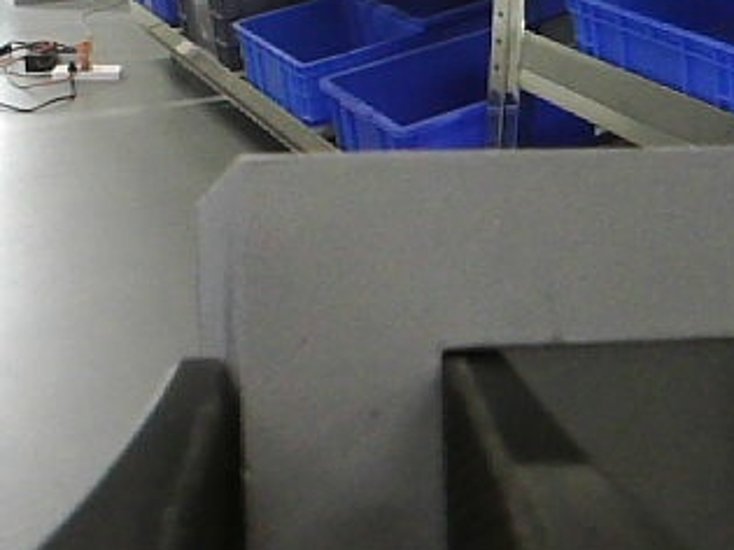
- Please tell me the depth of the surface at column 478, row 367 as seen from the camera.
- About 0.113 m
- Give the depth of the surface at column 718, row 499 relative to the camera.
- About 0.130 m
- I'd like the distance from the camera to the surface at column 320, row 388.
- About 0.110 m
